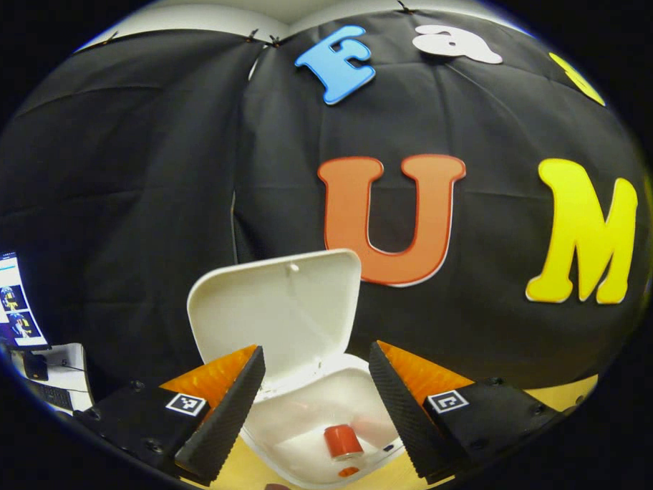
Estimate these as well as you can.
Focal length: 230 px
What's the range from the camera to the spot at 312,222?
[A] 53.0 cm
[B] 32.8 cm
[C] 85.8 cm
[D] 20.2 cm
A
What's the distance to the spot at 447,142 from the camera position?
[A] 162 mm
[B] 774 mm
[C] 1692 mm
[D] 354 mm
D
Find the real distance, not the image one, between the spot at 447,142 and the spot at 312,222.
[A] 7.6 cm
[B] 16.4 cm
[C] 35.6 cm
C
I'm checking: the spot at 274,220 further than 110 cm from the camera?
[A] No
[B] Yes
A
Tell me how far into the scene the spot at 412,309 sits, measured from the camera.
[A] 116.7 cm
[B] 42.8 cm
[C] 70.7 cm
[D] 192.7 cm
B
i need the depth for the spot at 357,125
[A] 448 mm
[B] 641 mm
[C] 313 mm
A
